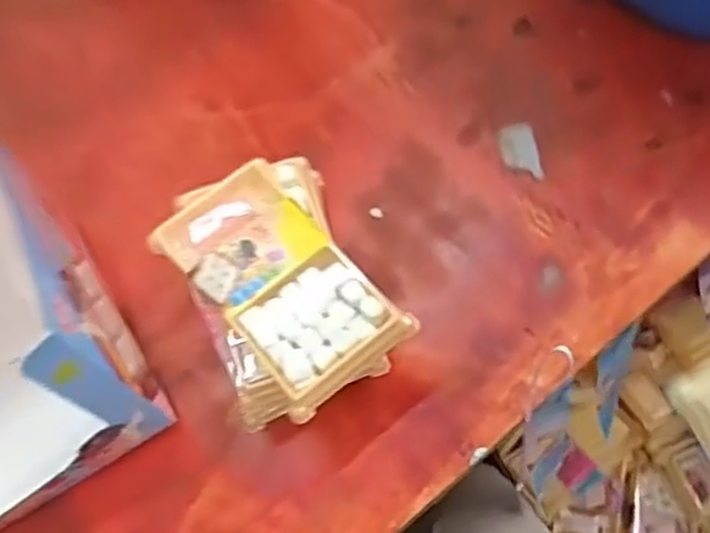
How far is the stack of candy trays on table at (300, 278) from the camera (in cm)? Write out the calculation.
Endpoints: (182, 196), (314, 415)
Real size ≈ 14.3 cm
Size in pixels = √((314 - 182)² + (415 - 196)²) = 256 px
Focal length ≈ 750 px
Depth = focal length × real size / size in pixels = 750 × 14.3 / 256 = 41.9 cm
